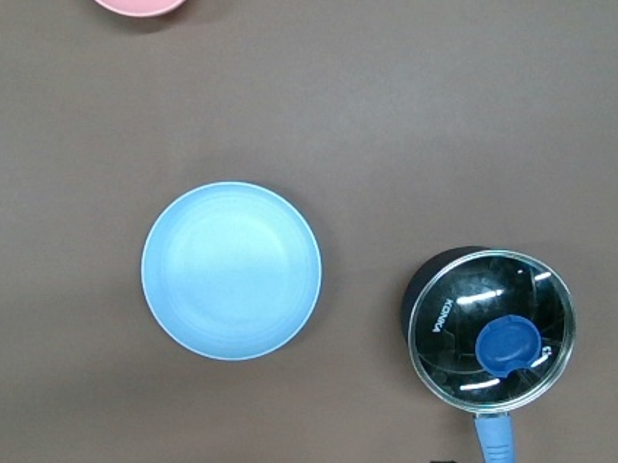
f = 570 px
What's the distance between the blue plate near x=232, y=271 and the spot at pixel x=516, y=372?
32.7 cm
The spot at pixel x=337, y=9 is how far from the camera?
62.7 cm
Camera-to-blue plate near x=232, y=271 range?
64.7 cm
Please compute the straight-line distance between the spot at pixel x=337, y=9 and the spot at pixel x=175, y=354.
43.1 cm
does the spot at pixel x=219, y=427 exceed 50 cm in distance from the camera
(Y/N)
Y
I want the one farther from the camera, the spot at pixel x=500, y=361 or the spot at pixel x=175, y=354.
The spot at pixel x=175, y=354
